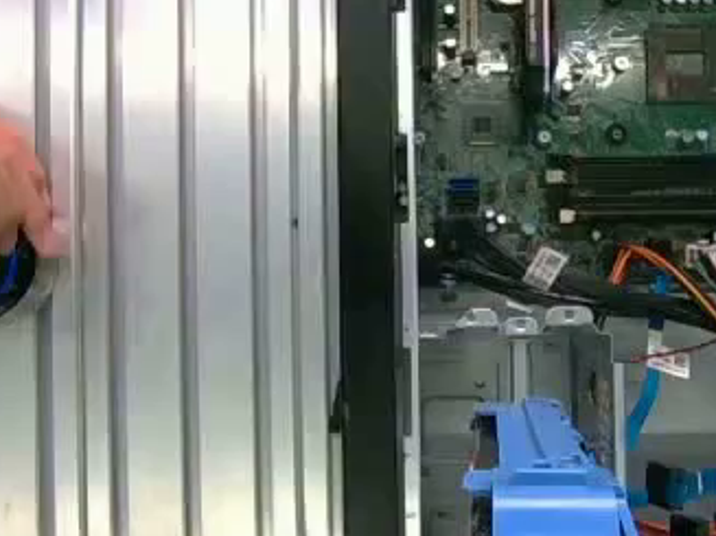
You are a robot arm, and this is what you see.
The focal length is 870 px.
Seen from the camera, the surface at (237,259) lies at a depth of 49.6 cm.
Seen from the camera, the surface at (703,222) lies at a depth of 43.6 cm.
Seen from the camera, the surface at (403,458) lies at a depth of 31.0 cm.
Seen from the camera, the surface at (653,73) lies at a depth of 45.0 cm.
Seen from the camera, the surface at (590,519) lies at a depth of 11.5 cm.
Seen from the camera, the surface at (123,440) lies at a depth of 50.2 cm.
